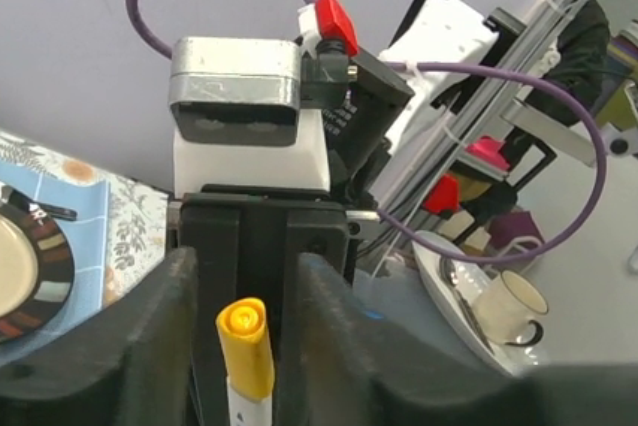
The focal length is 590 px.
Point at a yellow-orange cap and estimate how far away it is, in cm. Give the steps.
Position in the image: (242, 323)
Edges: (222, 353), (269, 346)
Span in pixels = √((269 − 222)² + (353 − 346)²) = 48 px
Actual span ≈ 1.2 cm
Depth = focal length × actual span ÷ span in pixels = 590 × 1.2 ÷ 48 = 14.8 cm
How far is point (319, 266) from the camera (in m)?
0.127
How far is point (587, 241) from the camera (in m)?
2.569
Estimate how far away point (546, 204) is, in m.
2.804
